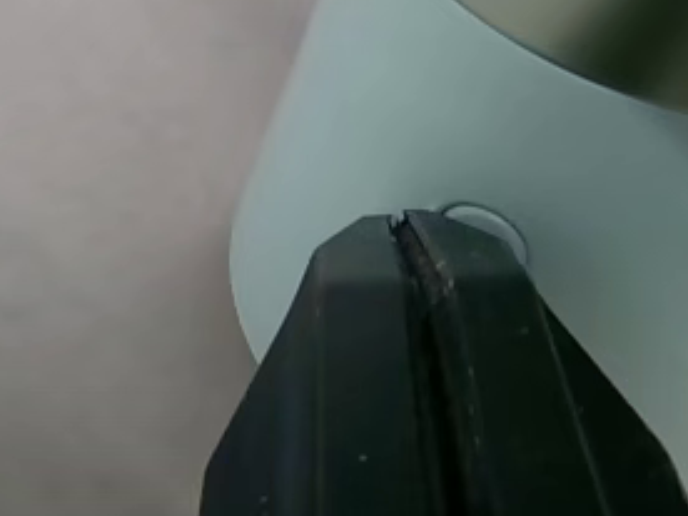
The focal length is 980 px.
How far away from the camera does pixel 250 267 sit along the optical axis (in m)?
0.13

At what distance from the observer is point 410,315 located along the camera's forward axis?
0.256ft

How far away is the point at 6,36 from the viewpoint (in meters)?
0.18

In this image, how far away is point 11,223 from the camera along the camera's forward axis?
0.14 m

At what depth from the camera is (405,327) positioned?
2.94 inches

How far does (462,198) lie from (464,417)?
0.132ft

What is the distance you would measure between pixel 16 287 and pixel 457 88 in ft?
0.24

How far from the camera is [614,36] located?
8.9cm

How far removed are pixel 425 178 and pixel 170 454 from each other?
1.86 inches

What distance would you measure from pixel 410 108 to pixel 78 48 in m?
0.10

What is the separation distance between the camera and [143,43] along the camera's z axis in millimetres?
185

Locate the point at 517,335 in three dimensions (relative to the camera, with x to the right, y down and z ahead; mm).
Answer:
(13, 6, 73)

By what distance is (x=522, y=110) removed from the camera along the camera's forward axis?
9.5cm

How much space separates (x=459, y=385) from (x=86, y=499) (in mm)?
63

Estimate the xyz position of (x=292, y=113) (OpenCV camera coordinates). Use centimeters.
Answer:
(-0.6, -1.9, 12.3)

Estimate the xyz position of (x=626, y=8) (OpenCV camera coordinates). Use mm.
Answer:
(26, -23, 87)

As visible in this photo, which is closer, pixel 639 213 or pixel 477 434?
pixel 477 434

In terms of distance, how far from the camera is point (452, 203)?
0.10 m
